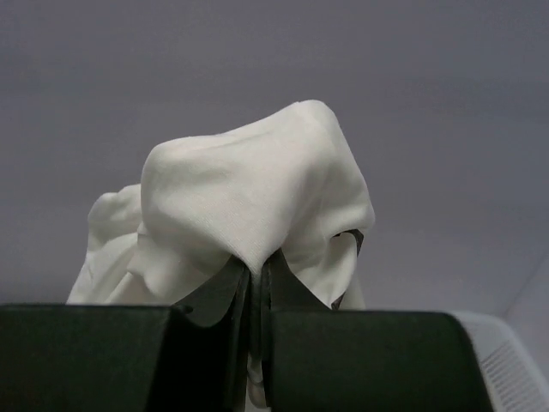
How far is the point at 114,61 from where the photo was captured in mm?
437

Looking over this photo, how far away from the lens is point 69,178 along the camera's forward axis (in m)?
0.547

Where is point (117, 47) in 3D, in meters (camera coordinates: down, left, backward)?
(-0.210, 0.202, -0.427)

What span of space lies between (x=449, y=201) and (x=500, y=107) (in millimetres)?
153

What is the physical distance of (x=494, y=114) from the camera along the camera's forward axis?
1.474 feet

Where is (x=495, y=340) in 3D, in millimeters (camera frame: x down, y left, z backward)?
(259, -442, -666)

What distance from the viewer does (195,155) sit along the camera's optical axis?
13.5 cm

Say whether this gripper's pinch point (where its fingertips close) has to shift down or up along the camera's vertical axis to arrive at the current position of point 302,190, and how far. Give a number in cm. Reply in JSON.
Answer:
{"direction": "up", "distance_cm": 2.5}

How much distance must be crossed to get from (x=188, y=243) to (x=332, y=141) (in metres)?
0.075

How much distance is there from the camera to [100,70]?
1.459 ft

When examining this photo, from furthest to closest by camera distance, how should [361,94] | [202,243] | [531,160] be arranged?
[531,160] > [361,94] > [202,243]

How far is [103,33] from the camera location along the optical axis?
418 millimetres

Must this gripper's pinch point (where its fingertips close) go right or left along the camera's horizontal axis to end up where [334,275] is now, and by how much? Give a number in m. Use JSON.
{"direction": "right", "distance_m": 0.034}

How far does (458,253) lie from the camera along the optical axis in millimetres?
597

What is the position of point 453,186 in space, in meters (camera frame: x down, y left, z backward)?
(-0.038, -0.277, -0.518)

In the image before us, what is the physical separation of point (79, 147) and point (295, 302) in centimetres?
54.2

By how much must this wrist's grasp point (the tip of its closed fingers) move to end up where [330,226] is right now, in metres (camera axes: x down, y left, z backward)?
(-0.010, -0.032, -0.005)

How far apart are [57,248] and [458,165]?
28.33 inches

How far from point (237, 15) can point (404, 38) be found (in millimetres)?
204

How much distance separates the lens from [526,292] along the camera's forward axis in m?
0.626

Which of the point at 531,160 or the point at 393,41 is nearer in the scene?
the point at 393,41

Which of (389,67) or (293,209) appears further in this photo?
(389,67)

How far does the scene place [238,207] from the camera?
0.409 ft

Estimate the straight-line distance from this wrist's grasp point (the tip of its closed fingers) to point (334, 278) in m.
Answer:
0.038

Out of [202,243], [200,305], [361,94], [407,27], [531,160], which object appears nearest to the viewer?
[200,305]

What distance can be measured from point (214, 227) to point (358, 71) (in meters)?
0.381

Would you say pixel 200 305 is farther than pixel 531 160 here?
No
